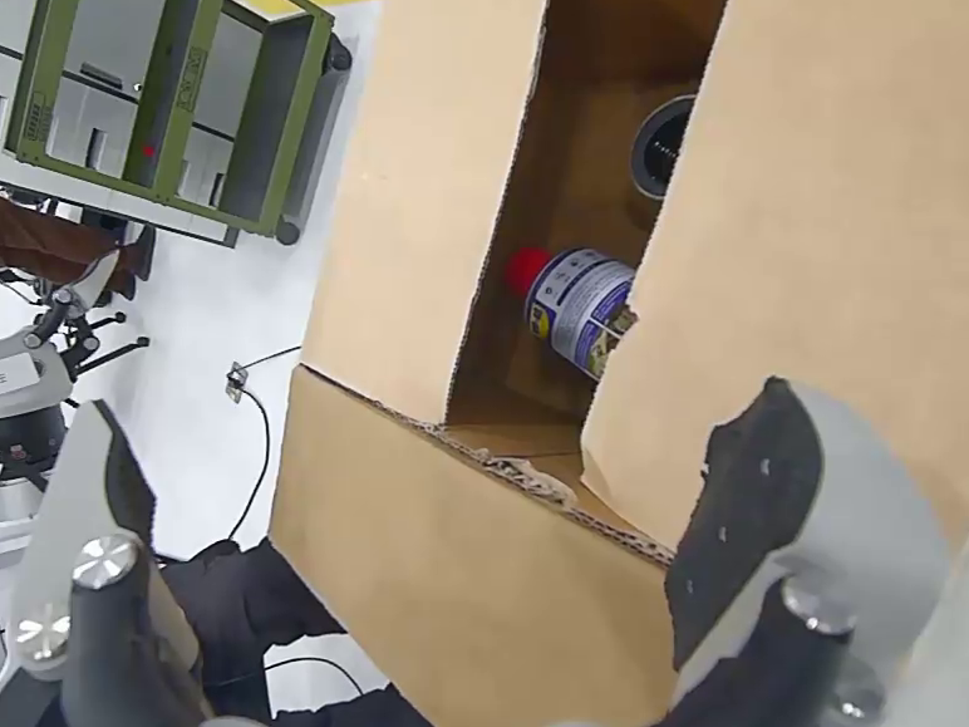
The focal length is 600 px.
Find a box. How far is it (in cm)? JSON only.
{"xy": [909, 23], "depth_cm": 15.0}
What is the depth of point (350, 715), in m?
0.87
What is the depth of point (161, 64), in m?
1.64
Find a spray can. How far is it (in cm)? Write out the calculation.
Location: (575, 294)
Opposite edges: (542, 339), (593, 250)
Span in the image = sqrt((593 - 542)^2 + (339 - 250)^2) = 103 px
Actual span ≈ 5.9 cm
Distance from the camera = focal length * actual span / span in the image = 600 * 5.9 / 103 = 34.4 cm
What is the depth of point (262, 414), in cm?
198.5
